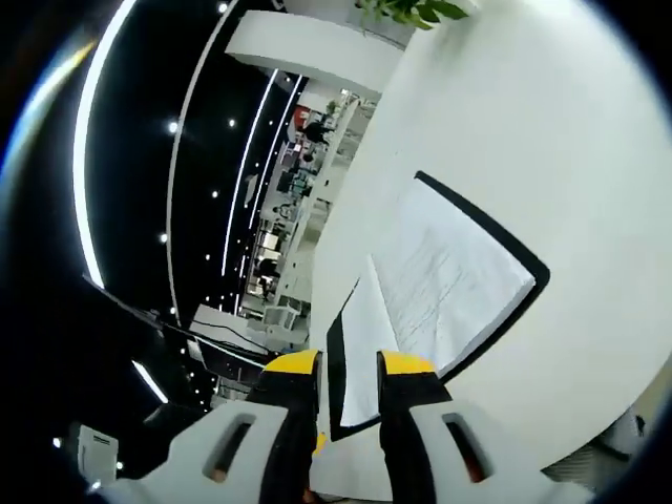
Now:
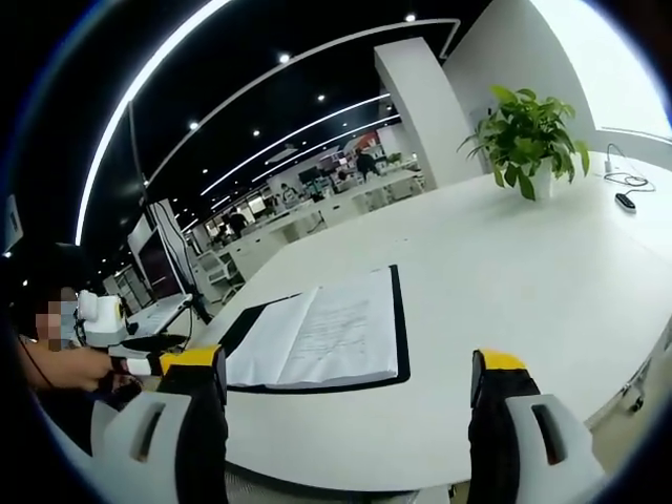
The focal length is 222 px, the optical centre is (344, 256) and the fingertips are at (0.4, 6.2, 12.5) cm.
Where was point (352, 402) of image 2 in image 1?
[509, 353]
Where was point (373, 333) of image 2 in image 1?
[466, 254]
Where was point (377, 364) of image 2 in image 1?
[503, 286]
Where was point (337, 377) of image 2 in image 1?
[472, 338]
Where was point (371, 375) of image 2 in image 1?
[508, 305]
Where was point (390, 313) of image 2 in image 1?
[461, 216]
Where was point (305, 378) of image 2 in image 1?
[436, 366]
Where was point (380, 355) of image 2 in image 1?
[498, 271]
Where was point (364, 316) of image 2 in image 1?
[442, 244]
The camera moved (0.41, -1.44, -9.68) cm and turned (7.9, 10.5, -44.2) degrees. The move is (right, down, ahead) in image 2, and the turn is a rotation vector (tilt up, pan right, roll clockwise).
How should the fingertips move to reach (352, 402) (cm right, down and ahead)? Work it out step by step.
Match in image 1: (509, 353)
Lens distortion: too large to triangulate
Depth by eye ≈ 23.2 cm
Right of the camera ≈ 0.9 cm
Down from the camera ≈ 18.1 cm
Offset = (right, down, depth) - fingertips = (0.9, 18.1, 23.2) - (0.4, 6.2, 12.5) = (0.5, 11.9, 10.7) cm
Would closing now pinch that exact spot? no
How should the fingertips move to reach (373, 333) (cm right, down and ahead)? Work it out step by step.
Match in image 1: (466, 254)
Lens distortion: too large to triangulate
Depth by eye ≈ 32.0 cm
Right of the camera ≈ 4.3 cm
Down from the camera ≈ 11.6 cm
Offset = (right, down, depth) - fingertips = (4.3, 11.6, 32.0) - (0.4, 6.2, 12.5) = (3.9, 5.4, 19.5) cm
Would closing now pinch that exact spot? no
